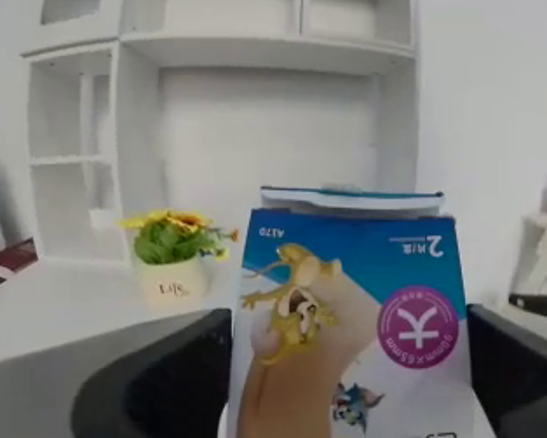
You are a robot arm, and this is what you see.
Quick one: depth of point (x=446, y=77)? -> About 70.0 cm.
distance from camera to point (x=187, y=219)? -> About 48.9 cm.
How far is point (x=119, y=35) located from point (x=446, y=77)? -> About 98.0 cm.
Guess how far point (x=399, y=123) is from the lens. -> About 62.6 cm.
